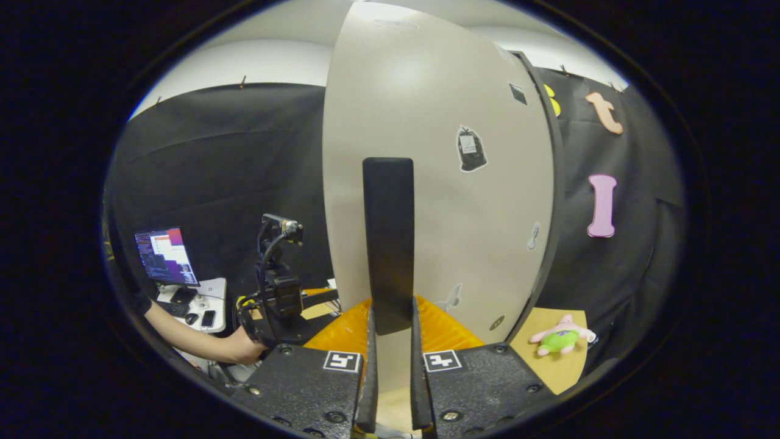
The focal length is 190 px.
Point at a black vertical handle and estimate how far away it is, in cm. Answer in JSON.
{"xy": [388, 172], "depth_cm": 11.4}
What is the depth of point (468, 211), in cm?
17.6
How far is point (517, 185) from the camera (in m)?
0.190
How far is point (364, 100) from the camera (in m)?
0.125
